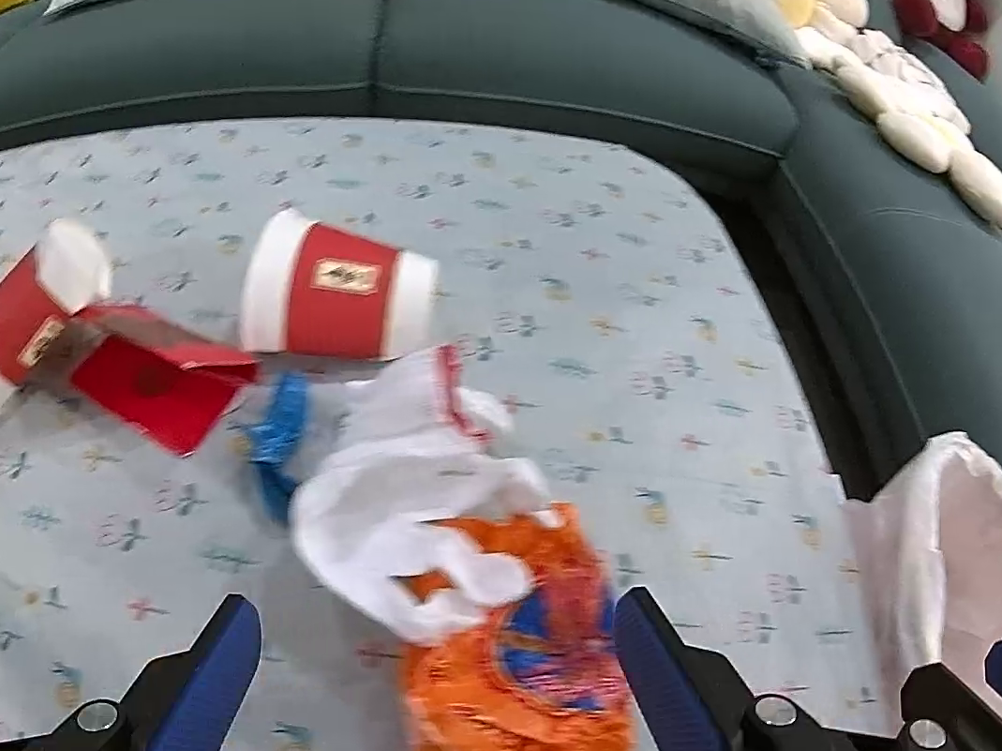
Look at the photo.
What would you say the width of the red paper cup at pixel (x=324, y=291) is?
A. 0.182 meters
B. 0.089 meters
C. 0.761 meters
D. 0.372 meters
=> B
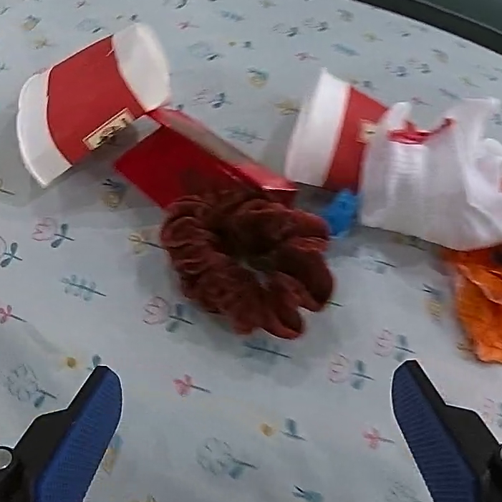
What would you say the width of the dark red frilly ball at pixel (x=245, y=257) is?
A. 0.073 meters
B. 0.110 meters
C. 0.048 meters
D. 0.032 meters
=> A
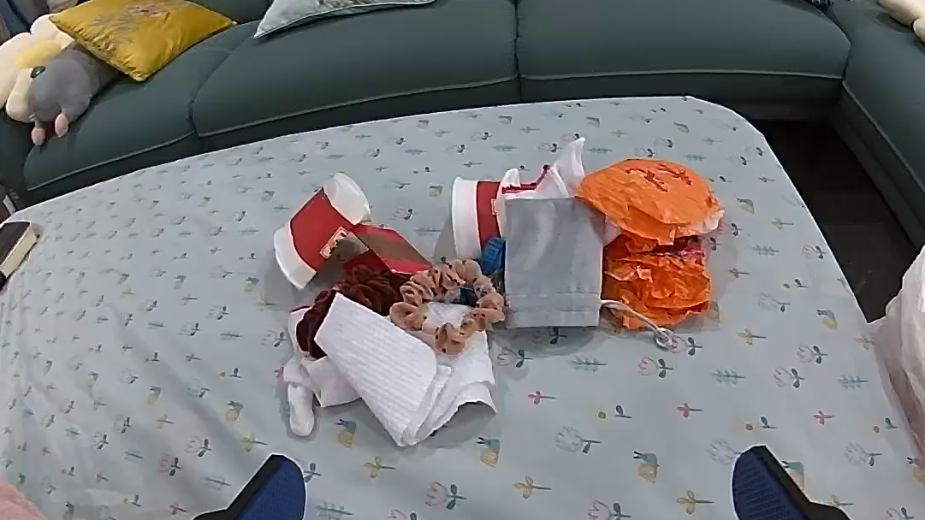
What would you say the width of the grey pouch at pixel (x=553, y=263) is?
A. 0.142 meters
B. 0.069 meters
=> B
